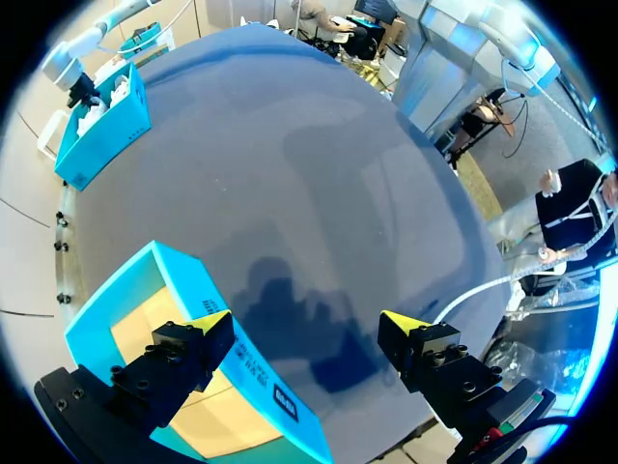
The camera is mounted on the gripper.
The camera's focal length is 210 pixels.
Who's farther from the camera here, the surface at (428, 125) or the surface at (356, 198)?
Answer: the surface at (428, 125)
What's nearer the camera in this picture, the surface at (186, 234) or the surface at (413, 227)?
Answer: the surface at (186, 234)
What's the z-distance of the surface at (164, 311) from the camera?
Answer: 27.8 cm
